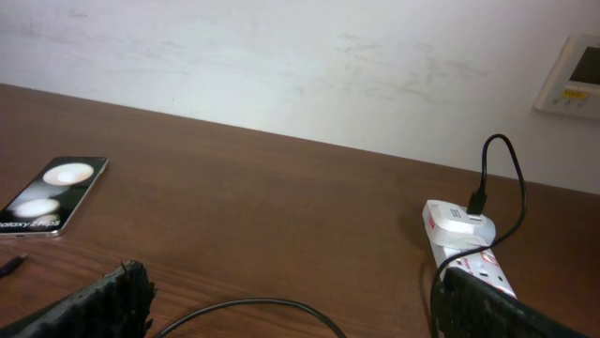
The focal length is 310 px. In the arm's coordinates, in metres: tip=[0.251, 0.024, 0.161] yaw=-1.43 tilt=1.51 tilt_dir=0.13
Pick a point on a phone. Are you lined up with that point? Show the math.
Phone: at (36, 215)
Where the gripper would land if lowered vertically: below the picture
Gap right in the picture ≈ -0.273 m
Gap up in the picture ≈ 0.200 m
Picture right, in the arm's axes = (cos(yaw), sin(yaw)) = (cos(-1.43), sin(-1.43)) = (0.140, -0.990)
Picture up, in the arm's axes = (-sin(yaw), cos(yaw)) = (0.990, 0.140)
Move = gap right × picture right + gap up × picture up = -0.273 × (0.140, -0.990) + 0.200 × (0.990, 0.140) = (0.160, 0.298) m
Goal = tip + move = (0.251, 0.024) + (0.160, 0.298) = (0.411, 0.322) m
Distance to move = √(0.160² + 0.298²) = 0.338 m
Lined up (within 0.02 m)? 0.338 ≥ 0.02, so no
